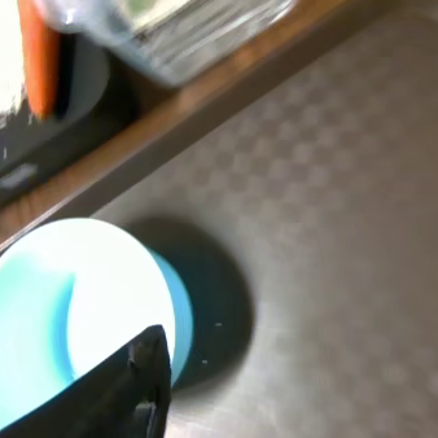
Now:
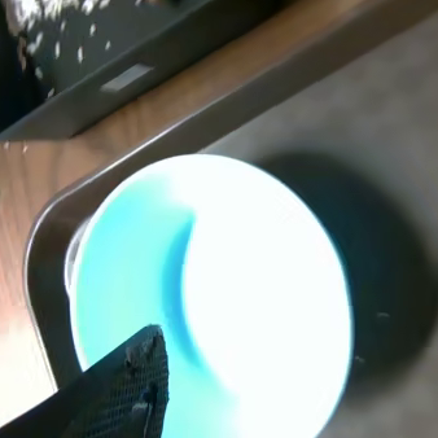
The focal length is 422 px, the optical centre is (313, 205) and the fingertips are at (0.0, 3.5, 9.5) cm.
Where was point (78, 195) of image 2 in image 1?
out of view
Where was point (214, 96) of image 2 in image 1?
[88, 182]
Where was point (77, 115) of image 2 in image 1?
out of view
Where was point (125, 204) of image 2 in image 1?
[15, 265]
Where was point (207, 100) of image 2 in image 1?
[83, 185]
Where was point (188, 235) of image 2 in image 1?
[71, 294]
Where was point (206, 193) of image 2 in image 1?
[84, 254]
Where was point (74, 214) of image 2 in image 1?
out of view
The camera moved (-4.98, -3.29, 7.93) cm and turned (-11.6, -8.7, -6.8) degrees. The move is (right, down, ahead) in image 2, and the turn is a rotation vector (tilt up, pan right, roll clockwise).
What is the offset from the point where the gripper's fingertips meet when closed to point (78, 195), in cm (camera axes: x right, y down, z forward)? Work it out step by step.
In image 1: out of view, so can't triangulate
Depth by eye: about 22.0 cm
Right of the camera: about -12.4 cm
Down from the camera: about -0.5 cm
Offset = (right, down, depth) - fingertips = (-12.4, -0.5, 22.0) - (0.0, 3.5, 9.5) = (-12.4, -4.0, 12.5) cm
Would the fingertips close on that exact spot? no
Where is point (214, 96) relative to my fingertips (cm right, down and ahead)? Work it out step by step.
In image 1: (88, 182)
Lens distortion: small
Without the rotation = (88, 182) rotated by (11.6, 8.7, 6.8) degrees = (167, 76)
Disparity in x = 167 - 214 = -47 px
Pixels from centre = 167 - 313 = -146 px
Depth = (focal length * move right - pixels from centre * move ahead) / disparity = (422 * (-4.98) - (-146) * 7.93) / (-47) = (-2101.56 - (-1157.78)) / (-47) = -943.78 / (-47) = 20.1 cm
Right of the camera = (x - centre x) * depth / focal length = (214 - 313) * 20.1 / 422 = -4.7 cm
Down from the camera = (y - centre y) * depth / focal length = (96 - 205) * 20.1 / 422 = -5.2 cm
Offset = (right, down, depth) - fingertips = (-4.7, -5.2, 20.1) - (0.0, 3.5, 9.5) = (-4.7, -8.7, 10.6) cm
Would the fingertips close on that exact spot? no
